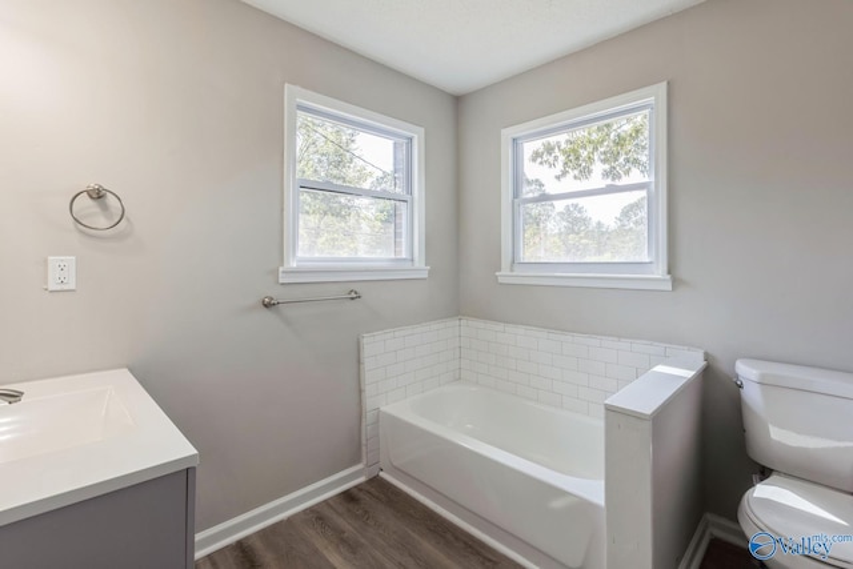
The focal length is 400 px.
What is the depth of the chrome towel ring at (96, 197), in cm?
152.9
